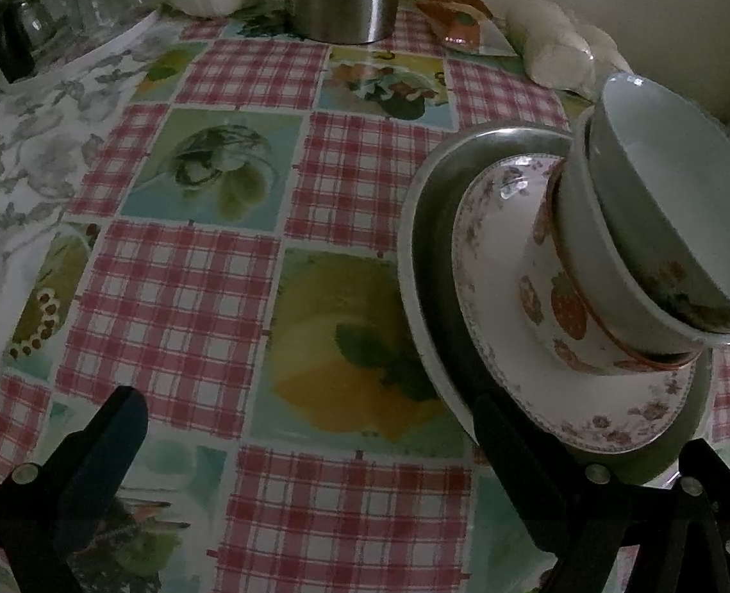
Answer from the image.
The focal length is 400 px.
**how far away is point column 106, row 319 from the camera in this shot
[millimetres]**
201 millimetres

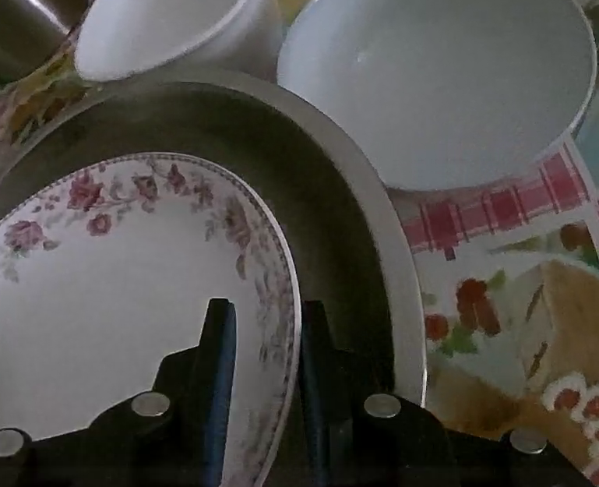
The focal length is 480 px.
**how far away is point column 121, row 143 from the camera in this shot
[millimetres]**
192 millimetres

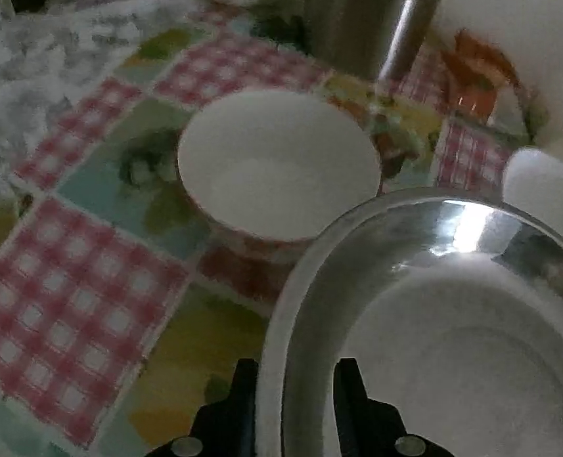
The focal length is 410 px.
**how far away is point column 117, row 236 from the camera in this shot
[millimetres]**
242 millimetres

